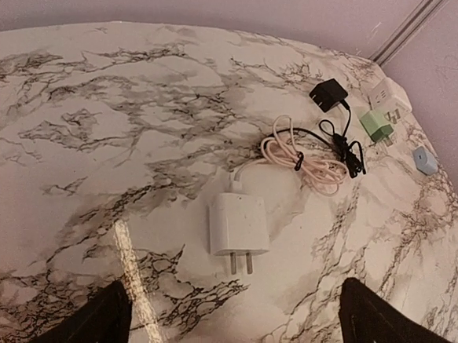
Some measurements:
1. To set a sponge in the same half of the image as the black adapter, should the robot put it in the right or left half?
right
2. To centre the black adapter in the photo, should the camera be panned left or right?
right
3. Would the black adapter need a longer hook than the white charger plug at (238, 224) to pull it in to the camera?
yes
